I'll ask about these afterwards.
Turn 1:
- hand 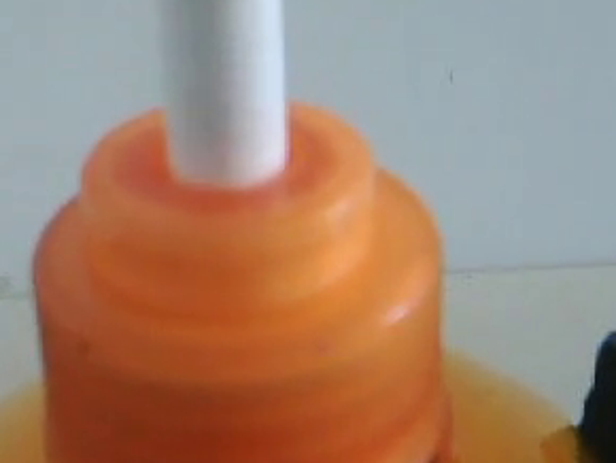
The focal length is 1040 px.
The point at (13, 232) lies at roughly 18.6 inches from the camera.
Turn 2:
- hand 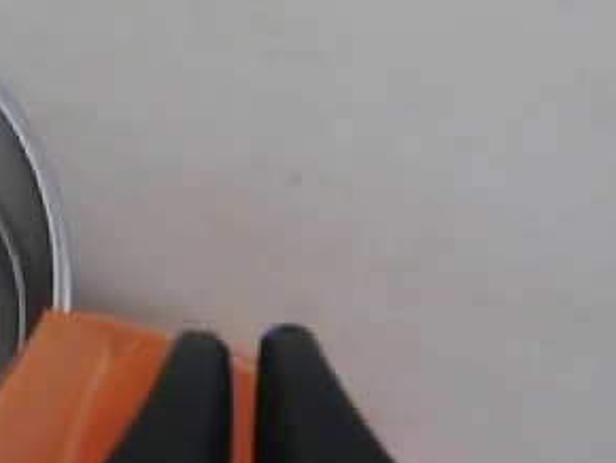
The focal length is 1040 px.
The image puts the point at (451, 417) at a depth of 15.6 inches.
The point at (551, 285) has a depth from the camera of 15.7 inches.
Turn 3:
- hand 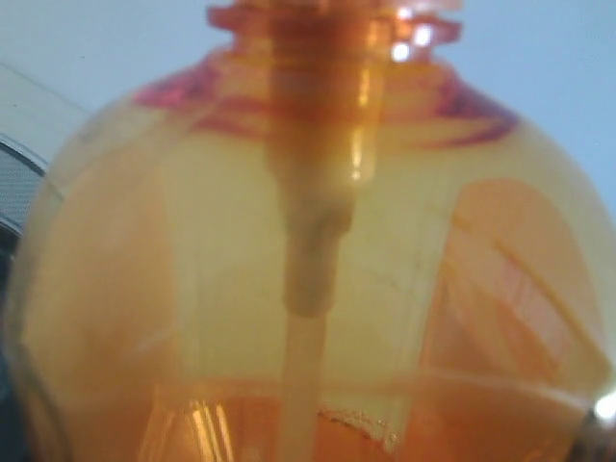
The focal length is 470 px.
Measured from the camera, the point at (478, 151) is 15.3 inches away.
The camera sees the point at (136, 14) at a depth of 16.0 inches.
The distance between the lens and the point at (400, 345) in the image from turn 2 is 15.7 inches.
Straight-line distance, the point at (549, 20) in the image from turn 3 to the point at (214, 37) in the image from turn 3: 10.3 inches.
